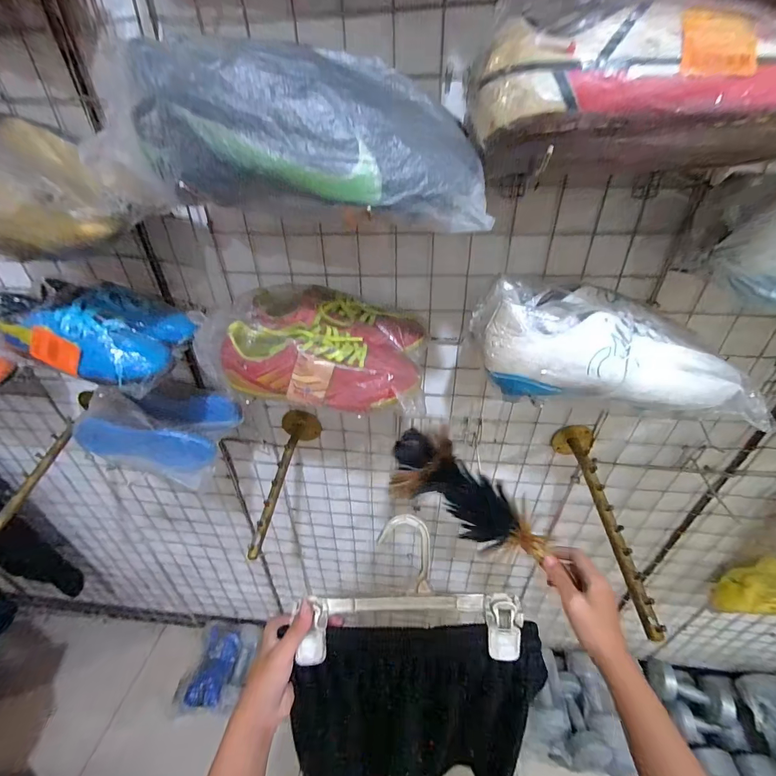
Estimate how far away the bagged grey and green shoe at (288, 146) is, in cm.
28.5
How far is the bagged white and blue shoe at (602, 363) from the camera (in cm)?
38.0
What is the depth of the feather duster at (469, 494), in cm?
43.2
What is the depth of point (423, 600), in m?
0.385
